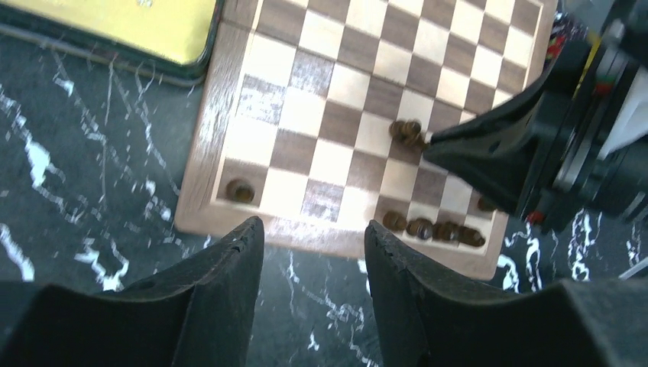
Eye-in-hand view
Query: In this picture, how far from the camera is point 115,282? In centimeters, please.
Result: 23.3 centimeters
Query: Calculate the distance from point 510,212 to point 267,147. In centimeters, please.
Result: 17.2 centimeters
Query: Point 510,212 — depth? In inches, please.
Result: 8.7 inches
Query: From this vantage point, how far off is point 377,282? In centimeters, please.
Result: 11.4 centimeters
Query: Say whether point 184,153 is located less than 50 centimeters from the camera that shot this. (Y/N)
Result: Y
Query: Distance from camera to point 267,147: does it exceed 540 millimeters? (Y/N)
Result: N
